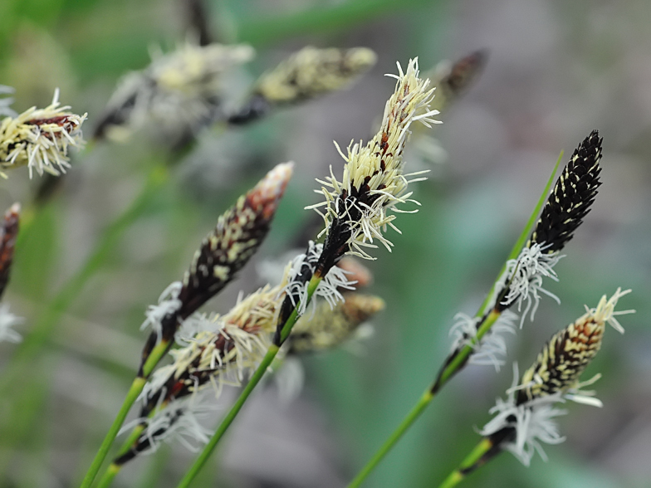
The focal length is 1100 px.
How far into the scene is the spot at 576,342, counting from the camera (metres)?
0.081 m

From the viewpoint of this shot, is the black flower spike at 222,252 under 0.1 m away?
Yes

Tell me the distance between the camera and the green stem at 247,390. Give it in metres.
0.077 m

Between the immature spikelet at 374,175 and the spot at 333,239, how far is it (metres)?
0.006 m

